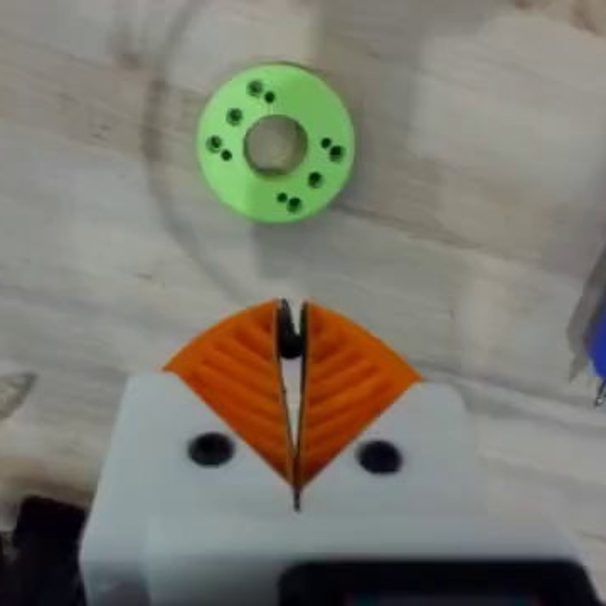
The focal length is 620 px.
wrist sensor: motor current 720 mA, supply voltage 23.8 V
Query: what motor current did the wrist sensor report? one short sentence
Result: The motor current reads 720 mA.
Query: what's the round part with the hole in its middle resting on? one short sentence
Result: It's resting on a pale wood-look surface.
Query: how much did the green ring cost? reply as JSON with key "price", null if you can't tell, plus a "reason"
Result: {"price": null, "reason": "can't tell the price from a photo"}
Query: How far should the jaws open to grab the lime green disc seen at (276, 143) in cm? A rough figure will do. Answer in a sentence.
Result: Measured across, the lime green disc seen at (276, 143) comes to 9cm.
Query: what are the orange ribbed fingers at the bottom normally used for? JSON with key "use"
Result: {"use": "gripping and holding objects"}
